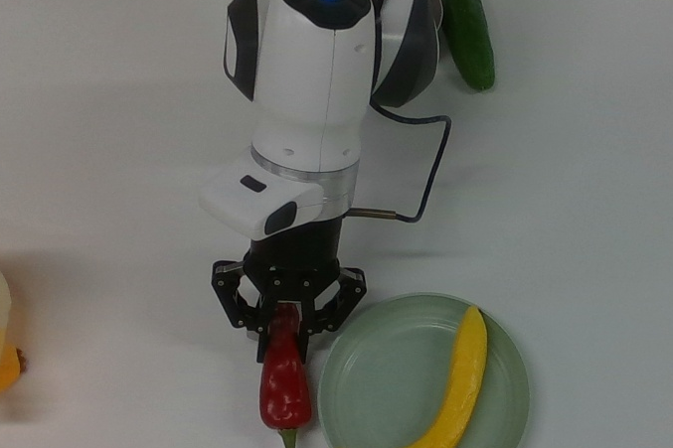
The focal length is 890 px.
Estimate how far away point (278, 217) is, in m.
0.672
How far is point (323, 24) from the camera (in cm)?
62.5
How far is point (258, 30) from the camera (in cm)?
68.1
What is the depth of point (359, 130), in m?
0.700
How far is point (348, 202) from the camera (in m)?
0.727
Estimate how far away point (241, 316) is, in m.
0.789
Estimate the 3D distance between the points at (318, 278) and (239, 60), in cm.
20.1
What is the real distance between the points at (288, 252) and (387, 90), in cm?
16.3
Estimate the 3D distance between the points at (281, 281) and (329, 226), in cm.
7.4
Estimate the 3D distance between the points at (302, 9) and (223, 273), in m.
0.258
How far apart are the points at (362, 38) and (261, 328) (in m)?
0.296
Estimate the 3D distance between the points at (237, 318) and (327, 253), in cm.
11.2
